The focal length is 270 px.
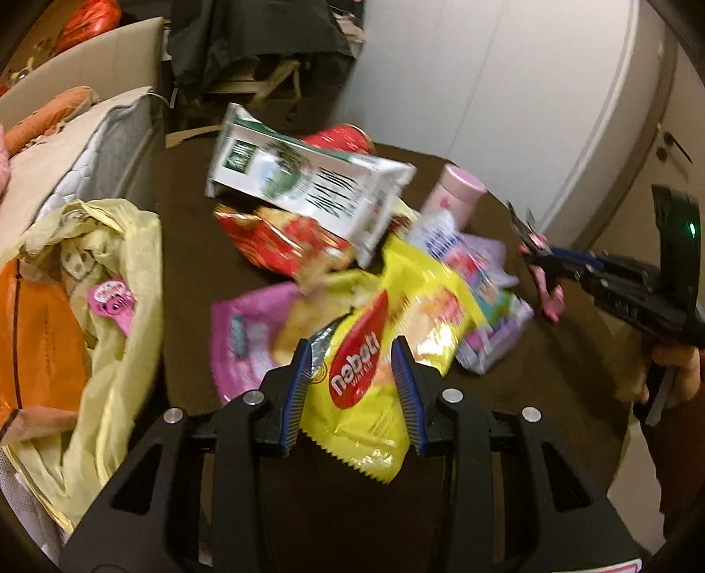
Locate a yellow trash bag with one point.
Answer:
(110,308)

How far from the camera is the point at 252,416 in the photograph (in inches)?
2.64

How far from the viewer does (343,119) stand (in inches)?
50.32

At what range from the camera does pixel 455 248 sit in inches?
6.51

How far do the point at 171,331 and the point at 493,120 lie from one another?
0.81 meters

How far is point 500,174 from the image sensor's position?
610 millimetres

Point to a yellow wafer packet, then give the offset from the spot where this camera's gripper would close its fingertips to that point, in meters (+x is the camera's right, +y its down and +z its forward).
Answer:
(357, 396), offset (0.003, 0.013, -0.025)

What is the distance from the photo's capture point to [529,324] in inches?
8.80

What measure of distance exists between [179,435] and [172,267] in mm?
139

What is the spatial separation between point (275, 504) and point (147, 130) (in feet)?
3.70

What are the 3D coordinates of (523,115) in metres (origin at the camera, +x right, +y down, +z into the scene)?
(0.441, -0.421, 0.481)

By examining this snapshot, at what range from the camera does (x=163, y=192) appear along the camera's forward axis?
210 mm

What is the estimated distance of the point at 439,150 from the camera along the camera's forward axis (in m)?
0.78

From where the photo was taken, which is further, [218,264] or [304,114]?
[304,114]

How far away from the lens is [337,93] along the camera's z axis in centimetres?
125.1

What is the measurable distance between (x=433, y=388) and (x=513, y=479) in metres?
0.04

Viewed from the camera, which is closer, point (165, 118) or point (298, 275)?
point (298, 275)

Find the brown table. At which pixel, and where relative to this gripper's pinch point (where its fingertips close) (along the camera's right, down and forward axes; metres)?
(185, 246), offset (-0.122, -0.061, 0.043)

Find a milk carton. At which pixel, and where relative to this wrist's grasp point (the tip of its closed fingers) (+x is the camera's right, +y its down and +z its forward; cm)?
(304, 194), offset (-3.3, -9.9, 5.9)

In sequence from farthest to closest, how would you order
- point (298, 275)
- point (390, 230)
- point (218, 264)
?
point (390, 230)
point (218, 264)
point (298, 275)

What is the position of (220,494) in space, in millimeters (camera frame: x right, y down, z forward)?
(-28, 46, 39)
